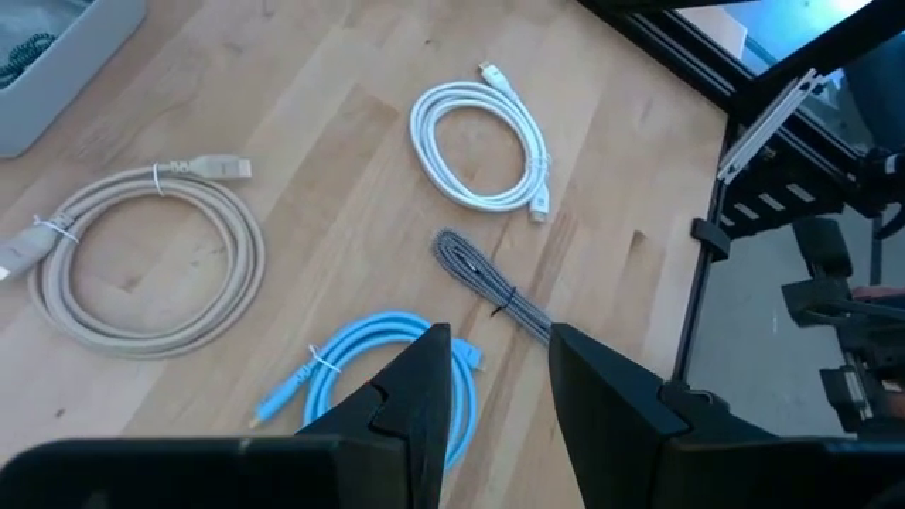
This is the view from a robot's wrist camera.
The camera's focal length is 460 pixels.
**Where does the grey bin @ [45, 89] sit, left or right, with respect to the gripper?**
It's left for the grey bin.

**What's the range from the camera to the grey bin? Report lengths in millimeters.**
Around 308 mm.

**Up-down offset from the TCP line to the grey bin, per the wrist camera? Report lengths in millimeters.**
Jog 59 mm up.

